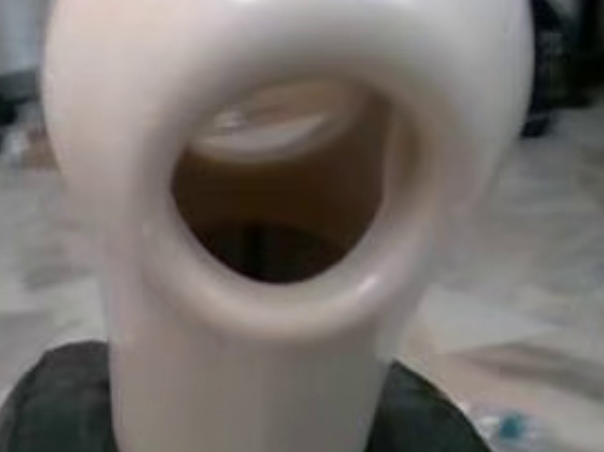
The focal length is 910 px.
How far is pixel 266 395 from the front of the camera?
0.205 ft

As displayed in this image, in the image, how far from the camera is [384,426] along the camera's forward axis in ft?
0.277

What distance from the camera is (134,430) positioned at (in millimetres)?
66

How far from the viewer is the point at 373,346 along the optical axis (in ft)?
0.220

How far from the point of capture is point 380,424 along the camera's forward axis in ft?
0.277

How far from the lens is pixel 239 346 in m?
0.061

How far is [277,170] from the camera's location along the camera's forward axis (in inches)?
2.58

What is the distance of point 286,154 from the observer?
6.6cm

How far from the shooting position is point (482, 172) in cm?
6.9
